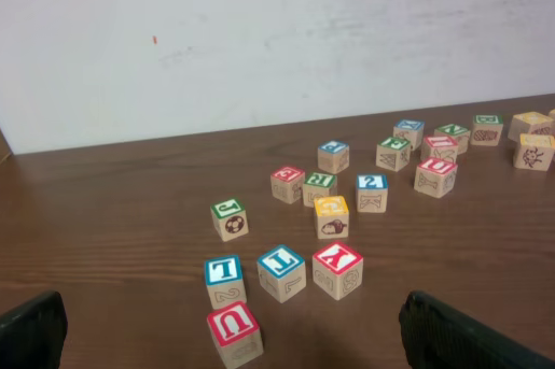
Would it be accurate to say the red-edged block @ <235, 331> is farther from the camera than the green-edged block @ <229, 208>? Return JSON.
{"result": "no"}
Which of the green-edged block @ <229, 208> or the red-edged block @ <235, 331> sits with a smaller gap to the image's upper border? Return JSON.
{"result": "the green-edged block"}
